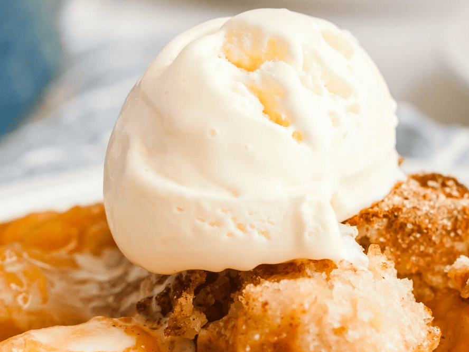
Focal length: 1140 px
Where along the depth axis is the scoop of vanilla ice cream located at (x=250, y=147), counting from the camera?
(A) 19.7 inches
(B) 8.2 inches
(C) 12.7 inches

(B)

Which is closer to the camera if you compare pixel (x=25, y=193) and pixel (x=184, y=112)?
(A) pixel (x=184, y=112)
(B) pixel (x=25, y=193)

(A)

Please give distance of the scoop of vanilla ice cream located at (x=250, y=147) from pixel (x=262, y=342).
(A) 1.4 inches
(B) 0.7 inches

(A)

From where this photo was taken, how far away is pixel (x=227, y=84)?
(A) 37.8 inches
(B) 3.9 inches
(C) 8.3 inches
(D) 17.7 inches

(C)

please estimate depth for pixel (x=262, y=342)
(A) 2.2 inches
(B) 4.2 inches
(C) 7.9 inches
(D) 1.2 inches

(C)

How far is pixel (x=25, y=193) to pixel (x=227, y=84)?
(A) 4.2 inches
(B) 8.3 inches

(A)

